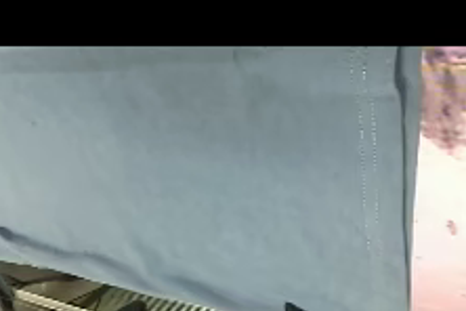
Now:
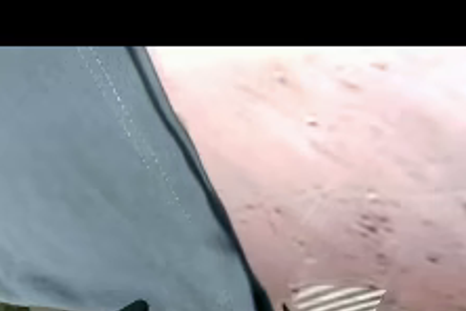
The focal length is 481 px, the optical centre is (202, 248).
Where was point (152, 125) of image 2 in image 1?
[384, 227]
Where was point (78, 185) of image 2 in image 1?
[287, 238]
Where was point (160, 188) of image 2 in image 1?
[363, 259]
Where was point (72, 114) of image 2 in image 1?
[320, 201]
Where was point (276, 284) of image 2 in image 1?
out of view
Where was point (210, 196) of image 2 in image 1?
[401, 273]
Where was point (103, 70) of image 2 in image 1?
[369, 190]
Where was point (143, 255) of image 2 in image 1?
[316, 291]
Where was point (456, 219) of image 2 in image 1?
out of view
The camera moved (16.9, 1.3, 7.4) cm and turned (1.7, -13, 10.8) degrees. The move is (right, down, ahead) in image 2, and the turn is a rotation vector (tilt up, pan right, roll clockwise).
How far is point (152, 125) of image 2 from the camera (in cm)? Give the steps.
In image 1: (384, 227)
Lens distortion: small
Corrected for the turn = (384, 227) rotated by (-1.7, 13, -10.8) degrees = (515, 191)
Parallax in x = 515 − 152 = 363 px
Pixels from centre = 515 − 202 = 313 px
Depth = (focal length × move right − pixels from centre × move ahead) ÷ parallax = (481 × 16.9 − 313 × 7.4) ÷ 363 = (8128.9 − 2316.2) ÷ 363 = 5812.7 ÷ 363 = 16.0 cm
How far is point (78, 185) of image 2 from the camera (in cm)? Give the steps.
In image 1: (287, 238)
Lens distortion: small
Corrected for the turn = (287, 238) rotated by (-1.7, 13, -10.8) degrees = (403, 224)
Parallax in x = 403 − 78 = 325 px
Pixels from centre = 403 − 202 = 201 px
Depth = (focal length × move right − pixels from centre × move ahead) ÷ parallax = (481 × 16.9 − 201 × 7.4) ÷ 325 = (8128.9 − 1487.4) ÷ 325 = 6641.5 ÷ 325 = 20.4 cm
